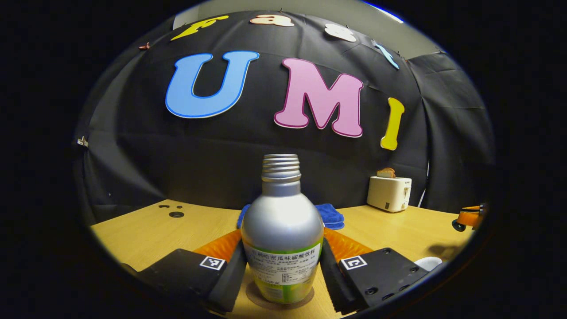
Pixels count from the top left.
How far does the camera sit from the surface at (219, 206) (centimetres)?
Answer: around 35.2 cm
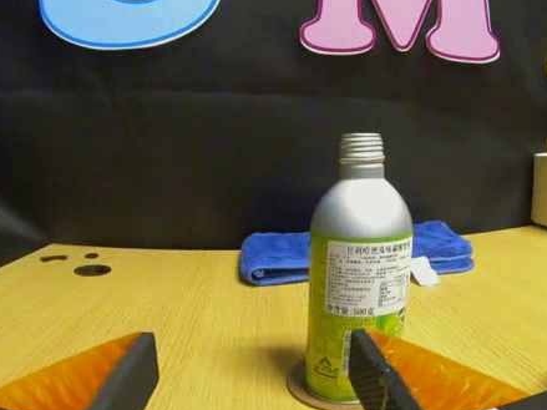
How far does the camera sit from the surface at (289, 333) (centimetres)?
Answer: around 36.1 cm
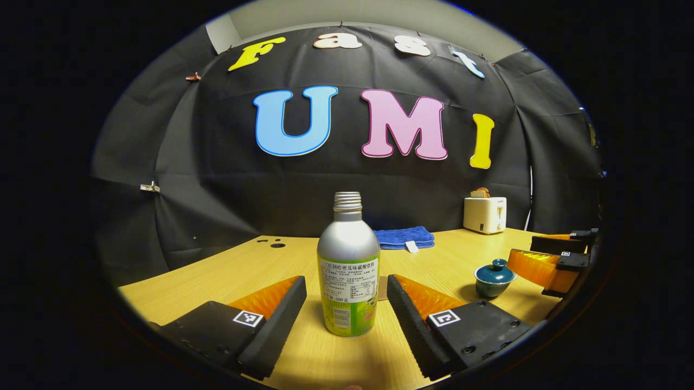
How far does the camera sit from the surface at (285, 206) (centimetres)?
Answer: around 46.1 cm
